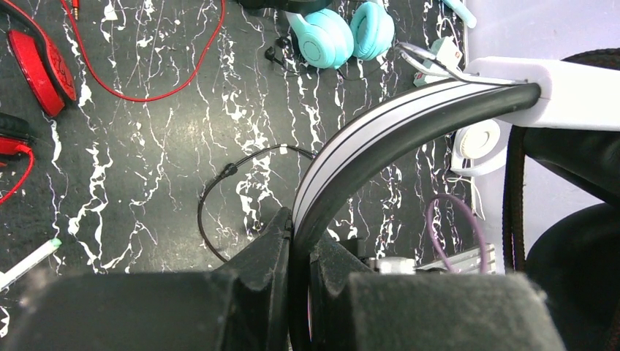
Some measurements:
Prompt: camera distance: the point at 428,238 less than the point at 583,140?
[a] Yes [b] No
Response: [b] No

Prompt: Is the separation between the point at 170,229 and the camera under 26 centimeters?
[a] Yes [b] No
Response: [b] No

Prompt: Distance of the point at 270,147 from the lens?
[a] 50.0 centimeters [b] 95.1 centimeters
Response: [a] 50.0 centimeters

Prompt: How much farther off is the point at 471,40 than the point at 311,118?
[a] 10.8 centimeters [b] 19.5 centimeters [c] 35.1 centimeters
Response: [b] 19.5 centimeters

